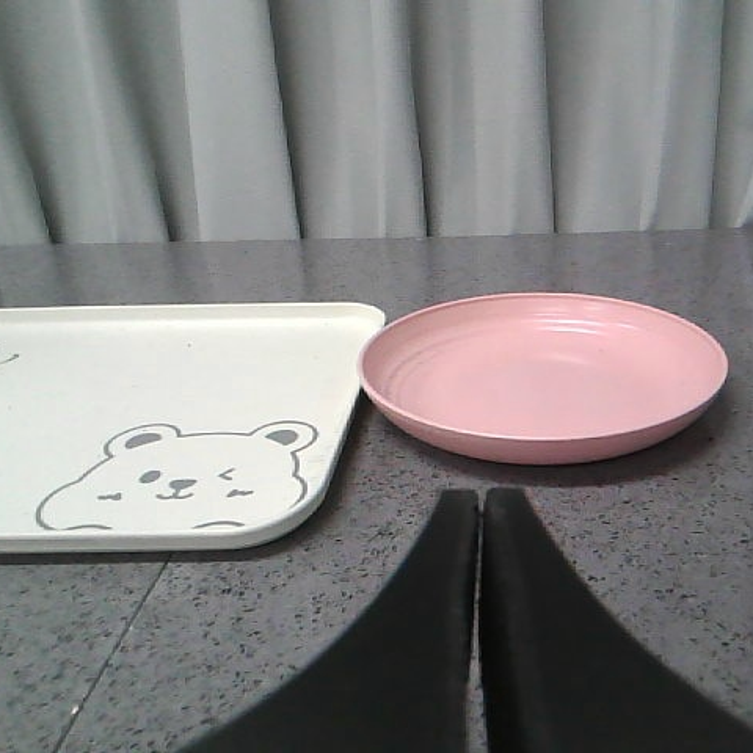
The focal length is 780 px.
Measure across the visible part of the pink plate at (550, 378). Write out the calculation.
Actual span ≈ 18.6 cm
Edges: (361, 378), (723, 378)
Span in pixels = 723 - 361 = 362 px
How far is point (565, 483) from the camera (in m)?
0.354
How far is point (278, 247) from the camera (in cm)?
76.0
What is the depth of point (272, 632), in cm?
27.3
